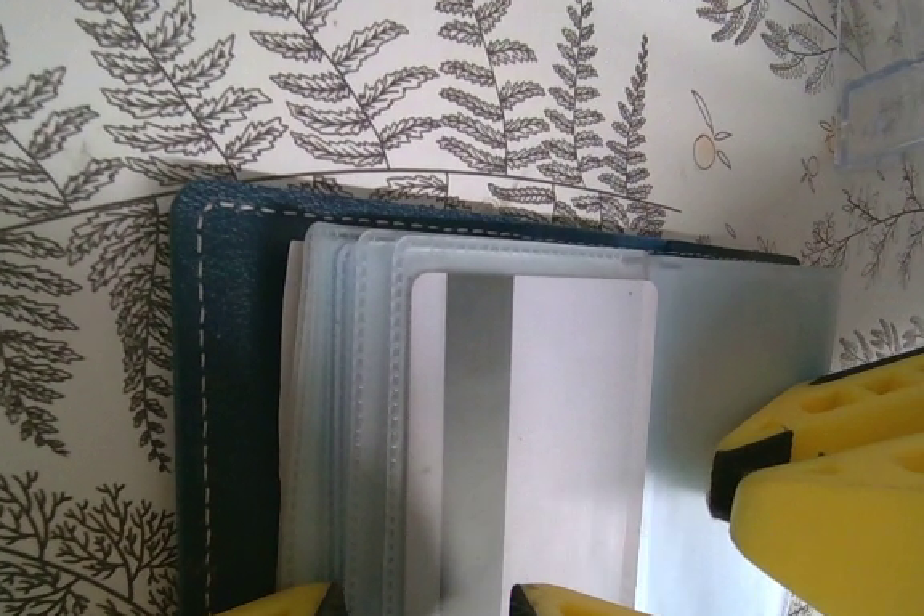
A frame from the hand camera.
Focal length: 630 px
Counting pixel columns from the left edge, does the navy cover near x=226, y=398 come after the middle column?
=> No
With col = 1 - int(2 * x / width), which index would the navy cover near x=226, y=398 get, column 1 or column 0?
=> Column 1
